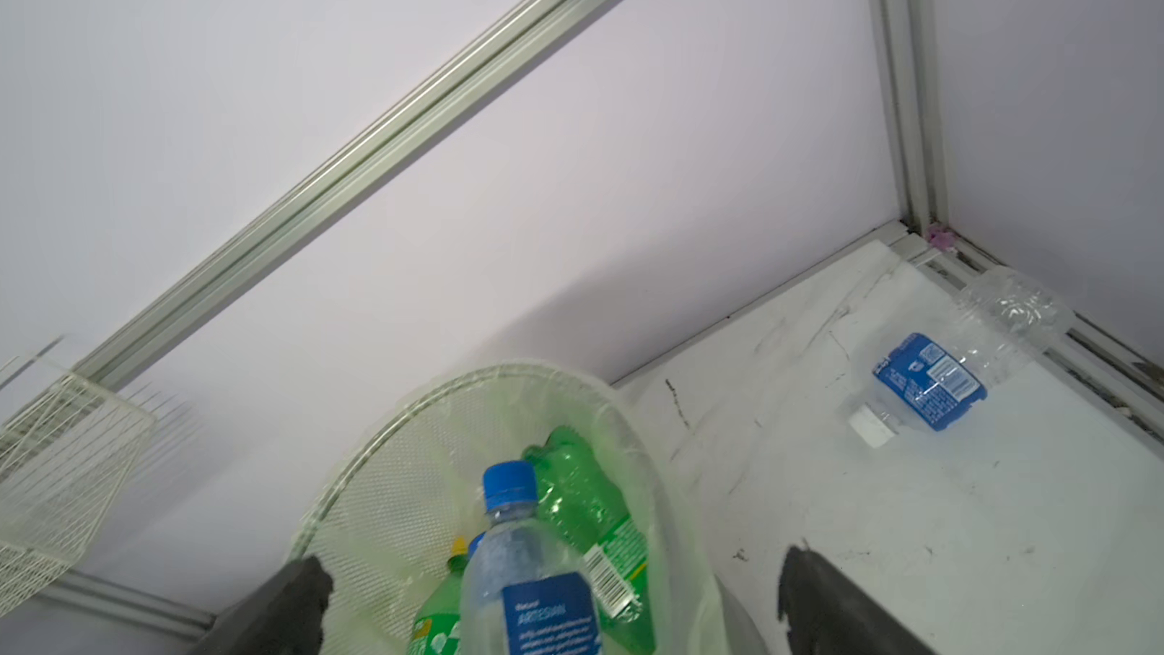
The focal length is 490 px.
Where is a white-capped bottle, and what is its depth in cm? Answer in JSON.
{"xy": [929, 383], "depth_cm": 39.7}
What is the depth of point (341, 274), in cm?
49.5
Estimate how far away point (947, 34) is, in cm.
40.9
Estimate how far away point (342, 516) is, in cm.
33.4
